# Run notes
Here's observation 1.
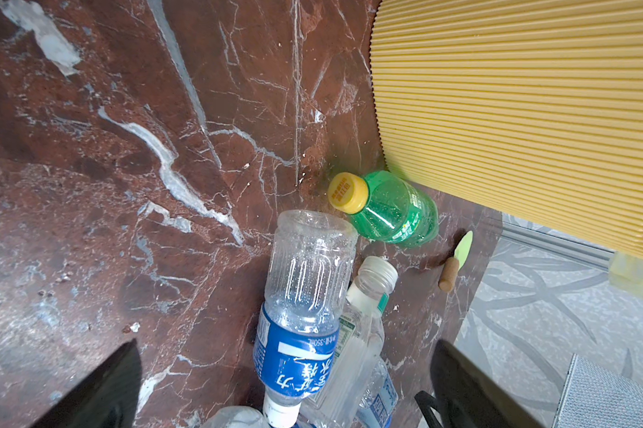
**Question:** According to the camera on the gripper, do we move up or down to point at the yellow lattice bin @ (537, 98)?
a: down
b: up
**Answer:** b: up

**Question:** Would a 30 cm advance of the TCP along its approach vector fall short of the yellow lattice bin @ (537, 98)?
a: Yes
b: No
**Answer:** b: No

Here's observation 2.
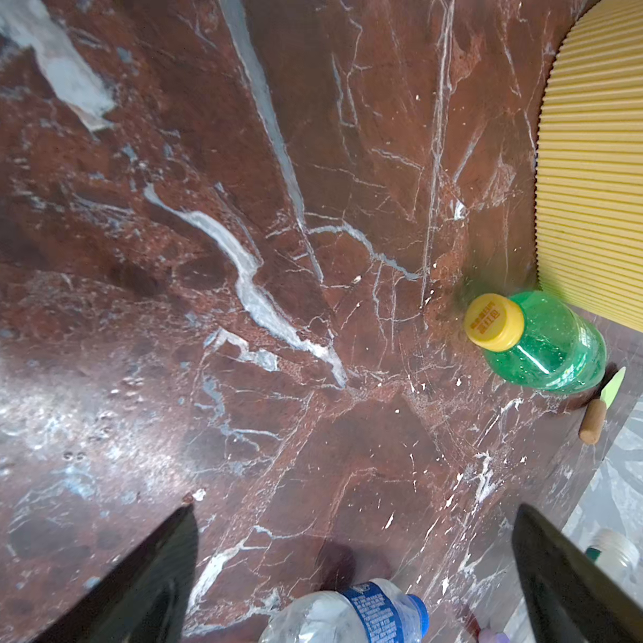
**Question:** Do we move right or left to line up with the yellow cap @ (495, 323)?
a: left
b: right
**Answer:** b: right

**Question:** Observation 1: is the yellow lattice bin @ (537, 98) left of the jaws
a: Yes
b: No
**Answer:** b: No

